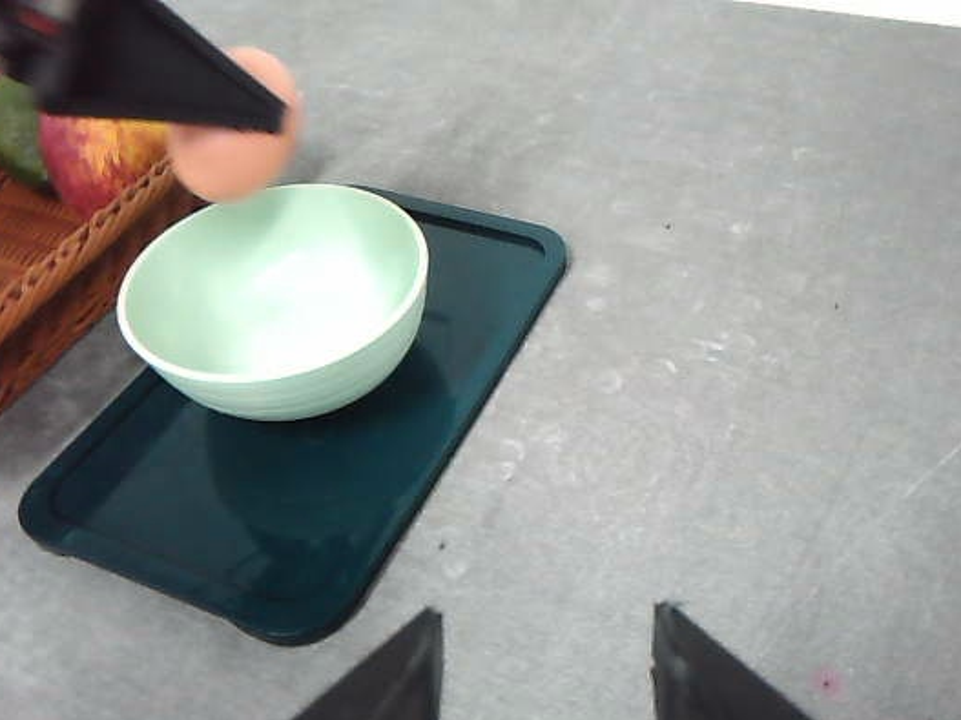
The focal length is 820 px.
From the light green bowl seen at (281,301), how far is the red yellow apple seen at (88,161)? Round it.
Best guess: 0.13m.
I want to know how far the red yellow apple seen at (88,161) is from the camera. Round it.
0.43m, roughly.
